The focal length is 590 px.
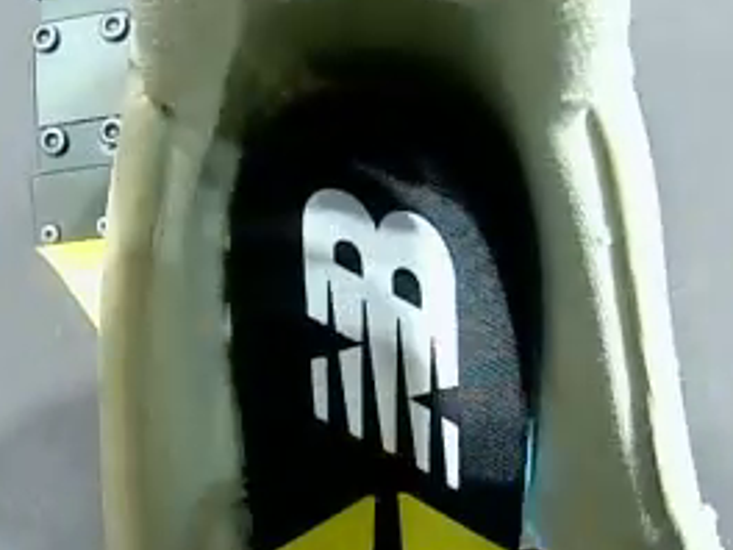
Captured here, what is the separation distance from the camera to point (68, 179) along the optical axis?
0.097m

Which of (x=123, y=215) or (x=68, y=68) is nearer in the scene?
(x=123, y=215)

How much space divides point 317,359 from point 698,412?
0.123 m

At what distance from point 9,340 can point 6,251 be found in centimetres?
2.5

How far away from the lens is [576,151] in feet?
0.205

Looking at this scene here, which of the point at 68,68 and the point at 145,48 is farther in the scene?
the point at 68,68

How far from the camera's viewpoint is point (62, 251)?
96 mm

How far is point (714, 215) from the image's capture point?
159 mm

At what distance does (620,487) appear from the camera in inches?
2.80

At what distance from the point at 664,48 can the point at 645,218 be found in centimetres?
13.3

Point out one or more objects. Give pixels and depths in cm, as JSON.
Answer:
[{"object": "dark insole", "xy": [376, 343], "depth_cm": 10.7}]

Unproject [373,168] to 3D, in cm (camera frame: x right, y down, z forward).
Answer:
(0.1, -1.9, 10.2)

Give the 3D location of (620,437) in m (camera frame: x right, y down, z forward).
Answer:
(0.033, 0.021, 0.069)

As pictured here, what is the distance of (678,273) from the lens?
6.19 inches

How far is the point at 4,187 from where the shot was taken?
14.8 cm

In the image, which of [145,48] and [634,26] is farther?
[634,26]

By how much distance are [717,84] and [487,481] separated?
0.482 ft

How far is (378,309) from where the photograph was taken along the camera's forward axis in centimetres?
10.6
